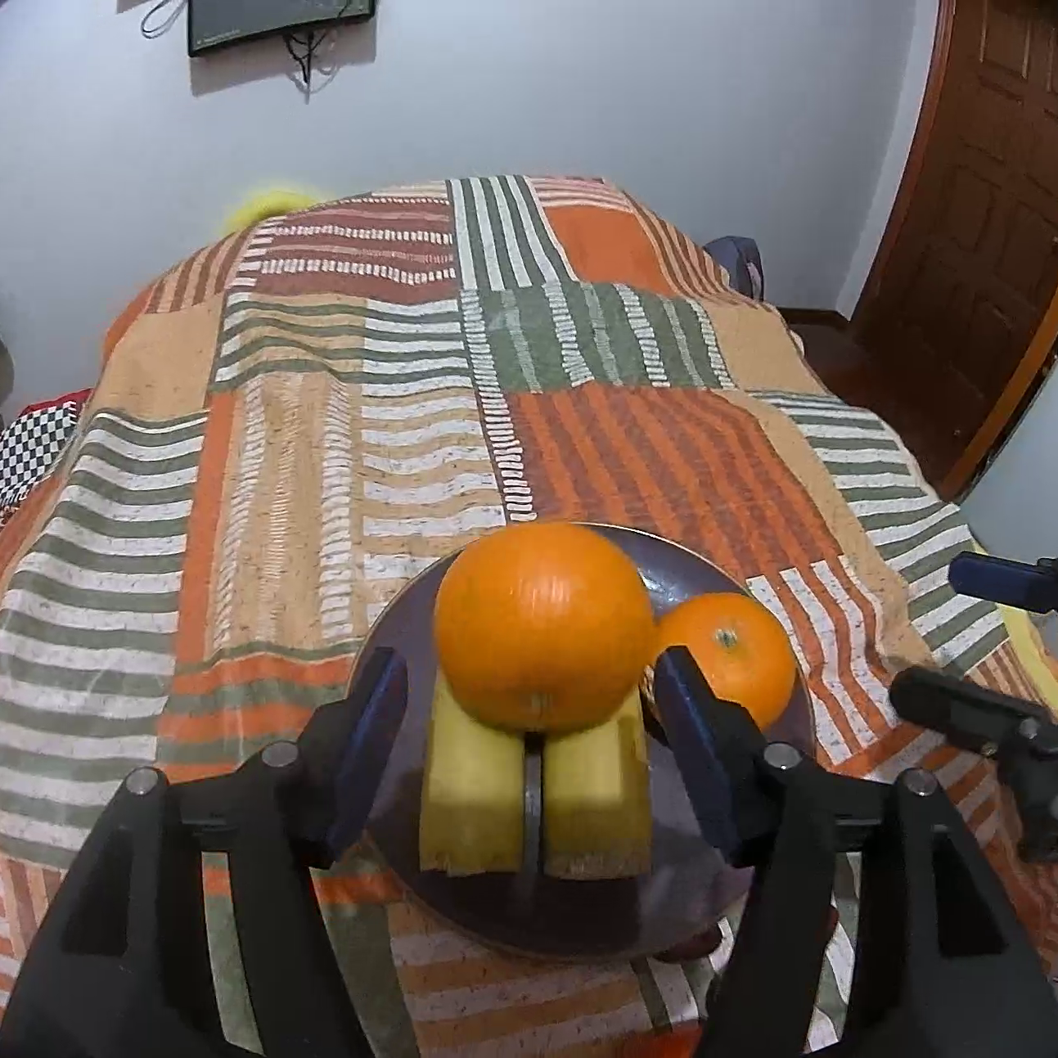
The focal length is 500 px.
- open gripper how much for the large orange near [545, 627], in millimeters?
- 66 mm
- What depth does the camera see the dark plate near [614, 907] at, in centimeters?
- 14.1 cm
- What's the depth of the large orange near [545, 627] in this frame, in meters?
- 0.129 m
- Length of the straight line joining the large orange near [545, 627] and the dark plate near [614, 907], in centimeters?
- 11.4 cm
